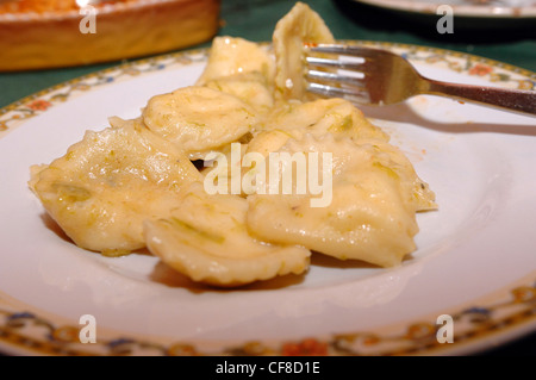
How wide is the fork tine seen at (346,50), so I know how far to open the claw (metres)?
~0.004 m

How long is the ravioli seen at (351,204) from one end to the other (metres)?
~0.068 m

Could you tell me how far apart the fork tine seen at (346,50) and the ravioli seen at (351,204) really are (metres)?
~0.136 m

